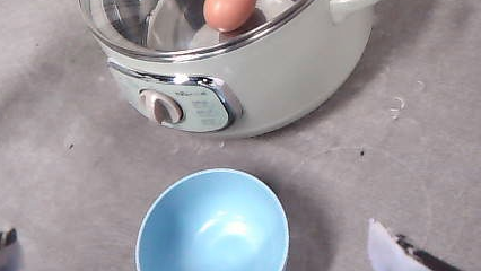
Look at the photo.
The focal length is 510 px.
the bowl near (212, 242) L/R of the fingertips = right
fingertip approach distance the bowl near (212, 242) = 25.2 centimetres
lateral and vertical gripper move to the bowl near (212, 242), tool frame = right by 1.1 centimetres and down by 15.8 centimetres
